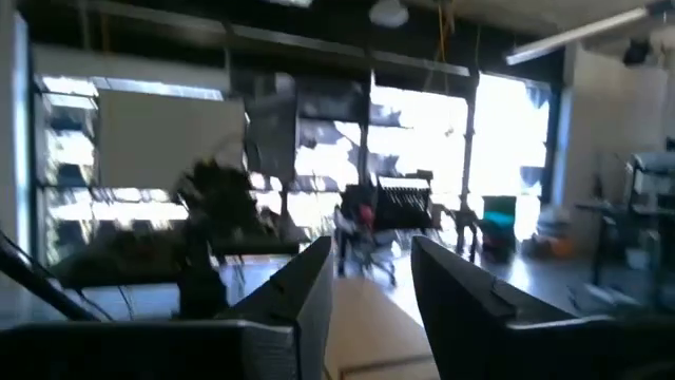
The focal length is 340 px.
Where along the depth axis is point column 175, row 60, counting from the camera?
Approximately 122.4 in.
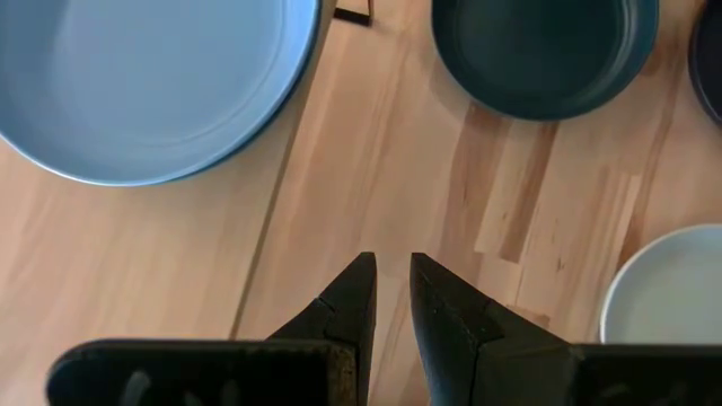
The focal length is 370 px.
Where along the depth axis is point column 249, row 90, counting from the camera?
Approximately 7.9 in.
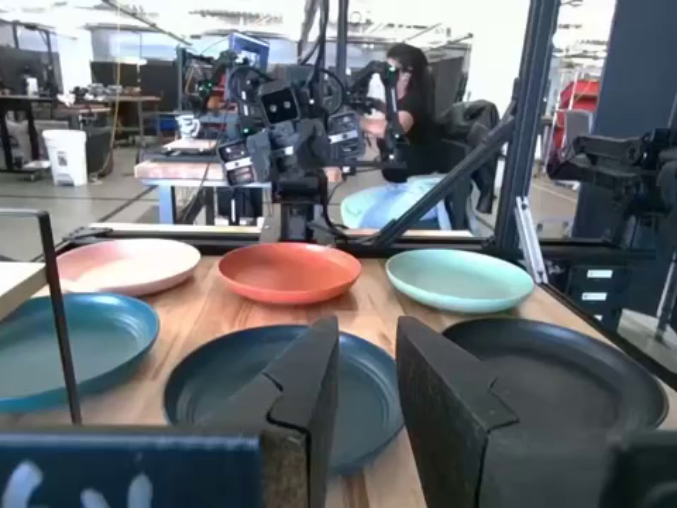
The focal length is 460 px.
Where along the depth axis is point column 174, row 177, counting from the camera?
Approximately 66.0 in.
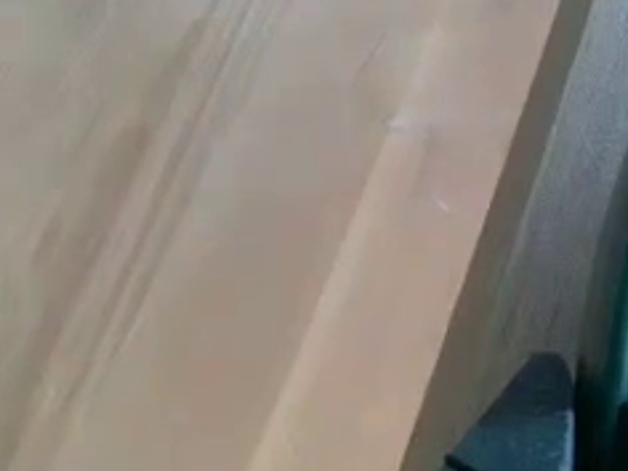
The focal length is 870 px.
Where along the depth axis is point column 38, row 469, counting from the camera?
Approximately 9.5 in.
